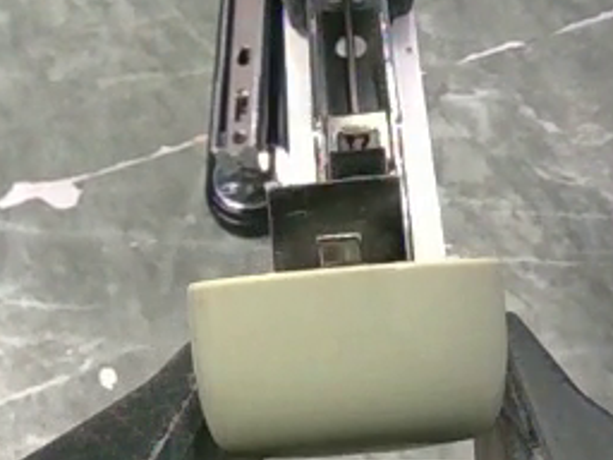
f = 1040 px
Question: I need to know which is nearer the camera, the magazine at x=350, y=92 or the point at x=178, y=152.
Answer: magazine at x=350, y=92

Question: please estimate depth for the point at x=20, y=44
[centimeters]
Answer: 45

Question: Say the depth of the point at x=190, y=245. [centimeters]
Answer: 39

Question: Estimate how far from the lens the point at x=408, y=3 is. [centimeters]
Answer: 23

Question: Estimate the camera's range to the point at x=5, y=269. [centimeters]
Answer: 40

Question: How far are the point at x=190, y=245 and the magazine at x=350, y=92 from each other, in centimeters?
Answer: 19

